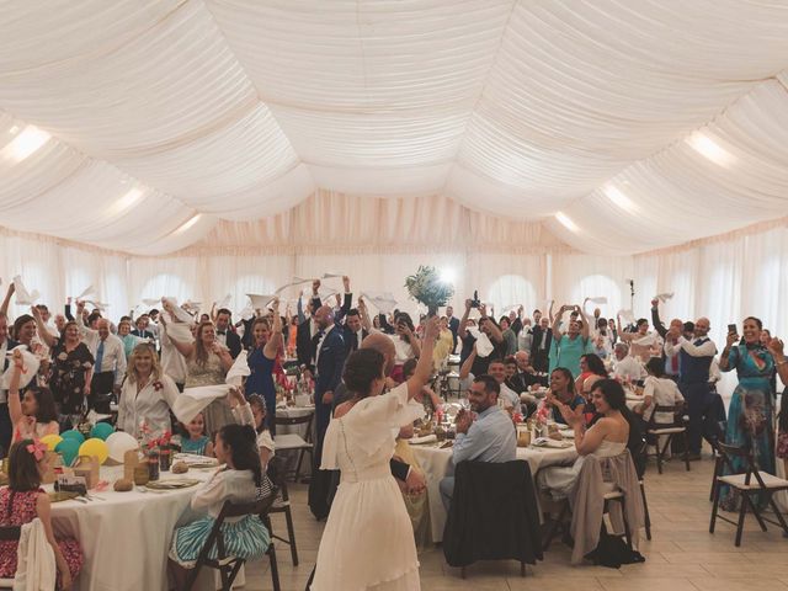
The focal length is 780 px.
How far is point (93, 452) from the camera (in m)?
4.551
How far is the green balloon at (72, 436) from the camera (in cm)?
484.0
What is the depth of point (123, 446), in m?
4.871
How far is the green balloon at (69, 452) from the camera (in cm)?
466.4
